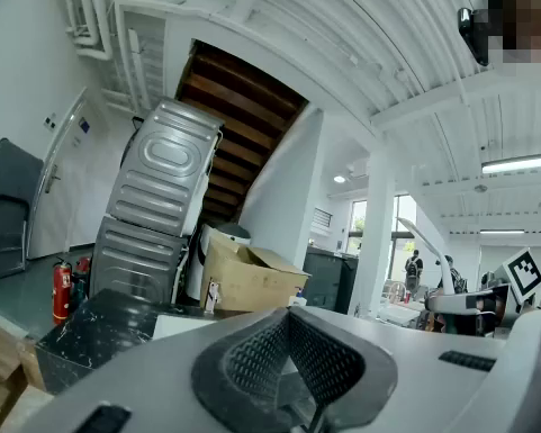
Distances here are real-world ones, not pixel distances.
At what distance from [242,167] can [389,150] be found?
197.3 centimetres

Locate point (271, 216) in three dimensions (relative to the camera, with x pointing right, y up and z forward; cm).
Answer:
(1.2, 0.1, 186.0)

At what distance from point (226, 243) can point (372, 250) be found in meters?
1.446

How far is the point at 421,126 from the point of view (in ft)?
4.839

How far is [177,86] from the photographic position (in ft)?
4.468

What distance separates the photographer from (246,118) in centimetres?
180.9

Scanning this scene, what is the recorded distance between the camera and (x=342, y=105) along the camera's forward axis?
1.407 m

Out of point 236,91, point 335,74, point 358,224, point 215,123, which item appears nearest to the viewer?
point 215,123

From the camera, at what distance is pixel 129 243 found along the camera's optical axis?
0.822 m

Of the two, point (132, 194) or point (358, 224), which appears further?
point (358, 224)

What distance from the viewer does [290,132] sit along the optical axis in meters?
2.157

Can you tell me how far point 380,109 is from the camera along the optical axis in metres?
1.560

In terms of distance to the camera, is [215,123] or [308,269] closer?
[215,123]

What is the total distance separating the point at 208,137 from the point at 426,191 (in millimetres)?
3664

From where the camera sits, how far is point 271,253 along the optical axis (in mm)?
1379

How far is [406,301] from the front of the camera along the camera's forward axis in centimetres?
213.9

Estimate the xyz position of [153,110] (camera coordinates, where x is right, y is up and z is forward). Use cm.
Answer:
(-75.8, 68.6, 89.8)

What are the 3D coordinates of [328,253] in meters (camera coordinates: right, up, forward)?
(0.573, -0.363, 1.576)

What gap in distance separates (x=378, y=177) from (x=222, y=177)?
2106 millimetres

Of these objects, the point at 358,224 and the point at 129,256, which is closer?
the point at 129,256

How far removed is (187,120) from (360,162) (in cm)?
300.1

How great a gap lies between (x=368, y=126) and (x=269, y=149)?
1182 mm

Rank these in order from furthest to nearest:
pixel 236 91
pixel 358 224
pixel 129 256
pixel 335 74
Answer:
pixel 358 224, pixel 236 91, pixel 335 74, pixel 129 256
